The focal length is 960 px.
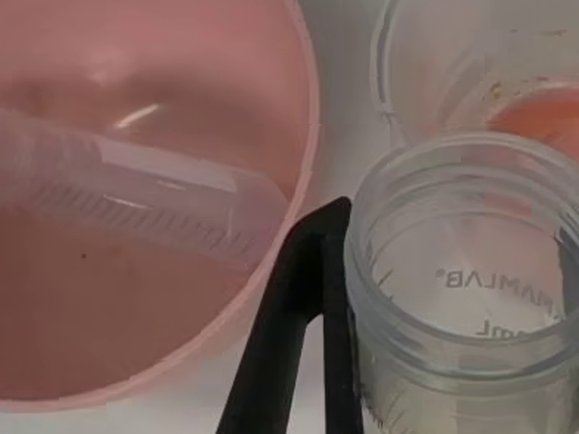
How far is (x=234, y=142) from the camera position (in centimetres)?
32.9

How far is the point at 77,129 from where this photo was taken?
0.31 meters

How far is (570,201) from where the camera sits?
115 mm

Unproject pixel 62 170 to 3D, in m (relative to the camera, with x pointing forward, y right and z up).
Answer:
(0.309, -0.070, 0.014)

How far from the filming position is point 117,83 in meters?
0.34

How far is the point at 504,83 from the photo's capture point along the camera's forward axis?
0.30 meters

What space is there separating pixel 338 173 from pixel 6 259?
11.4cm

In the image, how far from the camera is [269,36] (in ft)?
0.94

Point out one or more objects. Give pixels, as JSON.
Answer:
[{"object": "empty clear tube", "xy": [111, 185]}]

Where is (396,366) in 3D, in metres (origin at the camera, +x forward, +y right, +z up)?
(0.108, 0.012, -0.017)

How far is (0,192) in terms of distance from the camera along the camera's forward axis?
0.31 meters

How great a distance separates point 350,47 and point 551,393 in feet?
0.80

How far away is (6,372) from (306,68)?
12.3 cm

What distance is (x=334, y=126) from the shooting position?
331mm
